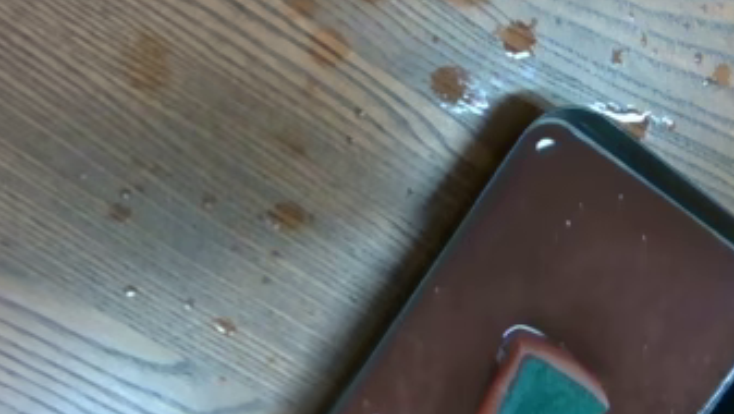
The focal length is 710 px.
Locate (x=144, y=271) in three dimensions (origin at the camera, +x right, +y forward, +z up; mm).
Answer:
(-97, 334, -29)

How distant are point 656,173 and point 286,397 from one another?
0.679ft

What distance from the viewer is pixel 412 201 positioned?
1.078 feet

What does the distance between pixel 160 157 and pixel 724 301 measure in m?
0.277

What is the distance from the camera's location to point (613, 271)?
1.088 ft

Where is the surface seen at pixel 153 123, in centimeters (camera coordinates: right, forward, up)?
(-8.9, 32.1, 3.6)

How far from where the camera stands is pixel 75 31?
0.314m

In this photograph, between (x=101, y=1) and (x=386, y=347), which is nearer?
(x=101, y=1)

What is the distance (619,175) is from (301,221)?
149mm

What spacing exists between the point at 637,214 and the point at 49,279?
26.9cm

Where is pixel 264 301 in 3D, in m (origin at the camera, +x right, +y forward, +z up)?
(-0.046, 0.337, -0.044)

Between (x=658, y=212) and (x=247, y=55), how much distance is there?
202mm

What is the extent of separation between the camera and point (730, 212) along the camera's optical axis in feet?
1.082

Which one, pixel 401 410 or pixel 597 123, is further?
pixel 401 410

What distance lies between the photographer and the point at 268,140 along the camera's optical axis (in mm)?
323

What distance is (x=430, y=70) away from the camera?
1.041 feet

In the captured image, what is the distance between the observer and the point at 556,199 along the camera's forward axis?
1.064 feet

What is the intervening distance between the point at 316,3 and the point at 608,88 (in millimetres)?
137

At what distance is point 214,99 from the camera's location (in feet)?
1.048

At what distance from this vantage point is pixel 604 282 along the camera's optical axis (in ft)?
1.091

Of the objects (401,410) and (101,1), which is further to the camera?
(401,410)
